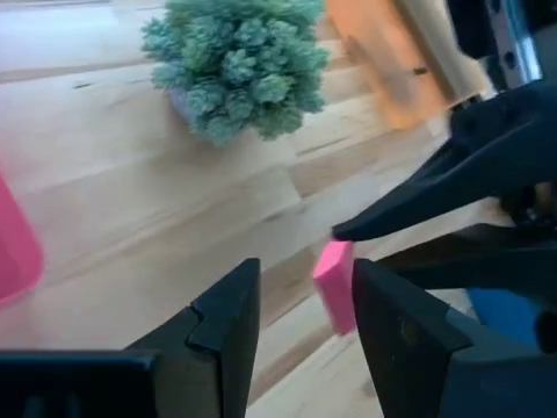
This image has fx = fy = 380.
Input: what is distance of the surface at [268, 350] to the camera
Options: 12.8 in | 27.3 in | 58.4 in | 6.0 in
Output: 12.8 in
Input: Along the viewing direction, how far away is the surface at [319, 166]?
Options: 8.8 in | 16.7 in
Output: 16.7 in
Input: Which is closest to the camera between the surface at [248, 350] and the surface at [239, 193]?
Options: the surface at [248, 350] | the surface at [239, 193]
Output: the surface at [248, 350]
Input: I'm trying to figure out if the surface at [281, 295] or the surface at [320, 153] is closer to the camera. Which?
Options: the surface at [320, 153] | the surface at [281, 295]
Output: the surface at [281, 295]
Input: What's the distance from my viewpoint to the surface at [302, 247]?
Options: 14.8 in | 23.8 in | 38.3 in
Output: 14.8 in
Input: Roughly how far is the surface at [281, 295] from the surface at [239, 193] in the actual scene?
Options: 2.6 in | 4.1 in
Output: 4.1 in
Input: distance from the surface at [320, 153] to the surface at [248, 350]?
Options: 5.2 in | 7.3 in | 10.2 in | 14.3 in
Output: 14.3 in
